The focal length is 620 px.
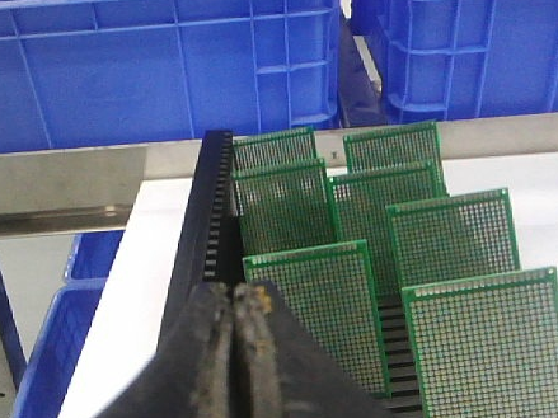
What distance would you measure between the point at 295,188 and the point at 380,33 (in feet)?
1.015

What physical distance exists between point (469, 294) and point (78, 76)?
414 mm

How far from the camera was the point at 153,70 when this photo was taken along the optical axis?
54.9cm

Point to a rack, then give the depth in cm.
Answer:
[205,221], 32.5 cm

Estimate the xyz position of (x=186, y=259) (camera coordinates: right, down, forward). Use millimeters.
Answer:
(-44, 24, 294)

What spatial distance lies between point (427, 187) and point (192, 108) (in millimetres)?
278

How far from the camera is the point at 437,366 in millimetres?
271

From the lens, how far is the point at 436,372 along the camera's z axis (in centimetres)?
27.2

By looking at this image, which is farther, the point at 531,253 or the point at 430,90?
the point at 430,90

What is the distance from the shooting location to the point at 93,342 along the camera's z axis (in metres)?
0.396

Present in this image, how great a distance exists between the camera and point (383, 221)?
370 mm

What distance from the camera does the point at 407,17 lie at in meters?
0.544

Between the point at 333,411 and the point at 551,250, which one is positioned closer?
the point at 333,411

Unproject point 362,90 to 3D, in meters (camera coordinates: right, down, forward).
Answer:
(0.087, -0.123, 0.650)

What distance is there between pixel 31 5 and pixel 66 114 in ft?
0.349

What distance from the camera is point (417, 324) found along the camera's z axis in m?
0.266

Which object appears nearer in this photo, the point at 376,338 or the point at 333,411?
the point at 333,411

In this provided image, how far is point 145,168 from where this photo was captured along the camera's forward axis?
0.597 m
